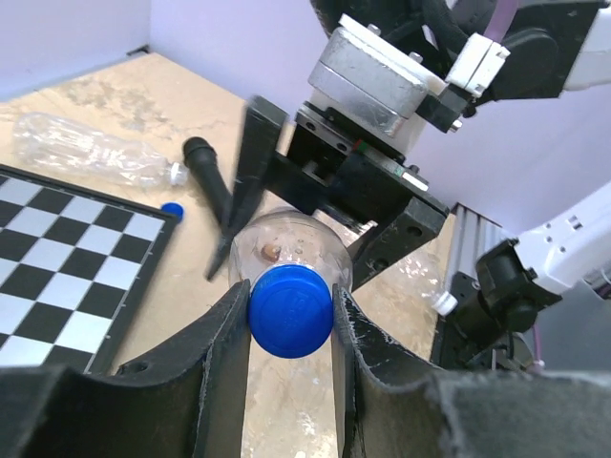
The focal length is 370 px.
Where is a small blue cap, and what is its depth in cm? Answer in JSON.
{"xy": [170, 207], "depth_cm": 48.7}
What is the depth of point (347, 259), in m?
0.19
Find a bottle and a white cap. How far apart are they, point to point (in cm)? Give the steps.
Bottle: at (50, 142), depth ~ 47.4 cm
White cap: at (446, 302), depth ~ 50.0 cm
Gap across the image ~ 55.9 cm
Depth gap = 50.0 - 47.4 = 2.6 cm
Straight-line distance = sqrt(gap across the image**2 + depth gap**2) = sqrt(55.9**2 + 2.6**2) = 56.0 cm
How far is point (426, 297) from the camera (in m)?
0.51
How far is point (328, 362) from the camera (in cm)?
43.1
